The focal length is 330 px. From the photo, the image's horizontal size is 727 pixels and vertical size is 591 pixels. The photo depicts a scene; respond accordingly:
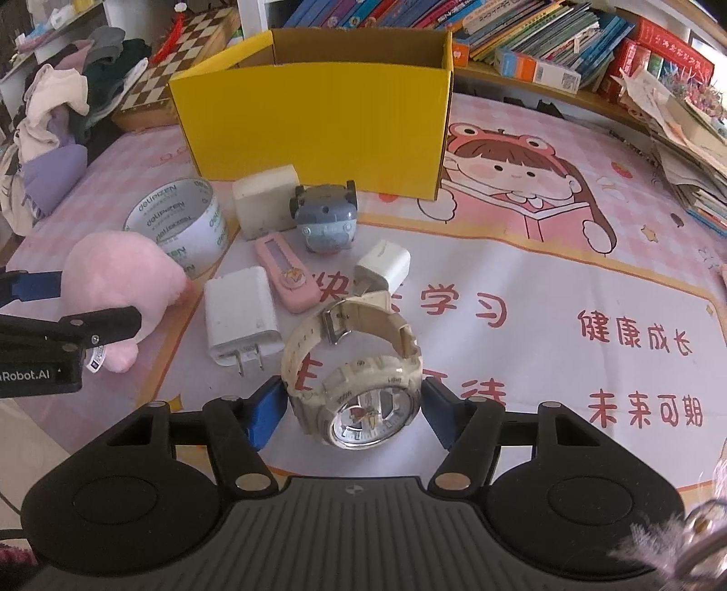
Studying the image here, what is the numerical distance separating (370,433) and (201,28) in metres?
0.674

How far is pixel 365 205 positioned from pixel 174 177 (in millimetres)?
227

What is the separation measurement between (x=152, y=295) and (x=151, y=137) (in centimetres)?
39.0

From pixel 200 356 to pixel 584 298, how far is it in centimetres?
27.8

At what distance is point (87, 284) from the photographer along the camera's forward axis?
0.151 m

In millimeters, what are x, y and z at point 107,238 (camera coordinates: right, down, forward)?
(-148, -38, 164)

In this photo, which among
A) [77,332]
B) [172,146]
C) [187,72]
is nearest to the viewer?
[77,332]

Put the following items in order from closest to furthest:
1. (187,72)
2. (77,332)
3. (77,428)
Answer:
(77,332), (77,428), (187,72)

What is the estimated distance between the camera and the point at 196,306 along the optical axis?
22.5cm

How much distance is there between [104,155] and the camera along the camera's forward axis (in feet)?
1.324

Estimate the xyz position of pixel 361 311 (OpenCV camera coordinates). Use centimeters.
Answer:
(0.5, 0.4, 15.0)

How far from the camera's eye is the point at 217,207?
0.768 ft

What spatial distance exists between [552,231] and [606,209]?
107 mm

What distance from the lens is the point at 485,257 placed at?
0.239 m

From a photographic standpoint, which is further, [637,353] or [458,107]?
[458,107]

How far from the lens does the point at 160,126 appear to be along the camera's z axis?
1.404 ft

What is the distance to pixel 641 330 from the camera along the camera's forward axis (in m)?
0.196

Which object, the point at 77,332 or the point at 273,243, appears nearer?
the point at 77,332

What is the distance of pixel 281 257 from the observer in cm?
22.9

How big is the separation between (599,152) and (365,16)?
43.9 cm

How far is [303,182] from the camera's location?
0.960ft

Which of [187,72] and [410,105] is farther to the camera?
[187,72]

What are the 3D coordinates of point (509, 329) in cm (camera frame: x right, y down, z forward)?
(10.3, 1.7, 20.4)
